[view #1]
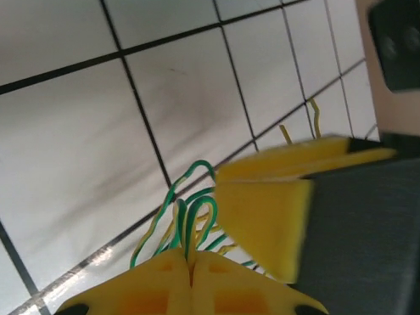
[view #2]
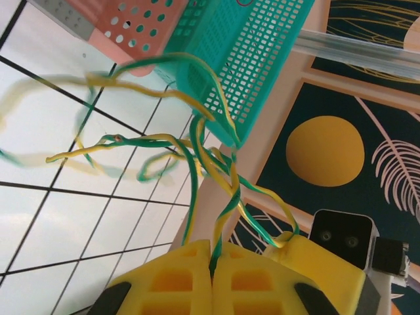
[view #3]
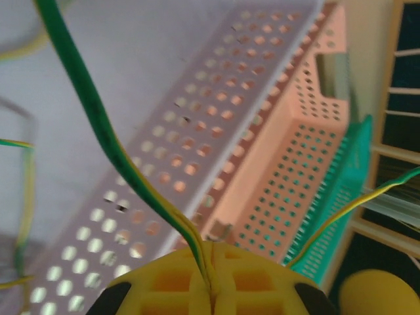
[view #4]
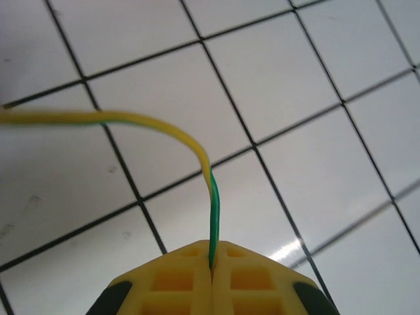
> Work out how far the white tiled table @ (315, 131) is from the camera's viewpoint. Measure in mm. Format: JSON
{"result_mm": 229}
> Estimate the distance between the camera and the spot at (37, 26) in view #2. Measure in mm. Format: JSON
{"result_mm": 208}
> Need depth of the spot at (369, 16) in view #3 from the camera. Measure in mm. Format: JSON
{"result_mm": 315}
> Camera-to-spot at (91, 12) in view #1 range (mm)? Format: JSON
{"result_mm": 183}
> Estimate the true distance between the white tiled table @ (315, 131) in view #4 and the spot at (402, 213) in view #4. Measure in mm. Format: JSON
{"result_mm": 111}
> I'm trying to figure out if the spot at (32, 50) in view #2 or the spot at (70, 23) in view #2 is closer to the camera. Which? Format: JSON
{"result": "spot at (70, 23) in view #2"}
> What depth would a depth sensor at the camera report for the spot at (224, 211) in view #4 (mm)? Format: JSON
{"result_mm": 201}
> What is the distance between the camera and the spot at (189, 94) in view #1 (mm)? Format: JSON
{"result_mm": 239}
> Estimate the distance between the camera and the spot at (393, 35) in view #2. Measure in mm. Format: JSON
{"result_mm": 561}
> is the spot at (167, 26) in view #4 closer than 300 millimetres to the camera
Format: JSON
{"result": true}
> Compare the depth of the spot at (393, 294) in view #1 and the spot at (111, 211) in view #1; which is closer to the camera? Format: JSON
{"result": "spot at (393, 294) in view #1"}
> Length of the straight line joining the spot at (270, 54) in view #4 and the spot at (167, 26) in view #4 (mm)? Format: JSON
{"result_mm": 93}
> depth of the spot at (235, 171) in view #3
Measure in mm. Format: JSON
{"result_mm": 184}
